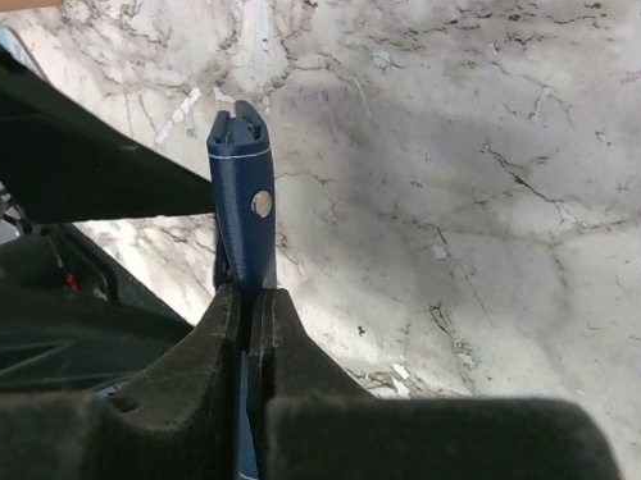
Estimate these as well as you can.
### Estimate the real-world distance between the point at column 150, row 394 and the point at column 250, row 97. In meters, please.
0.198

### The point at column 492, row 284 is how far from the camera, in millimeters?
203

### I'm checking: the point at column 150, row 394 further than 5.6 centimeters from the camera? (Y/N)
Y

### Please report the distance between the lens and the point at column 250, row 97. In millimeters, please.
254

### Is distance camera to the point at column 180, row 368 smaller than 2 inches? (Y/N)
N

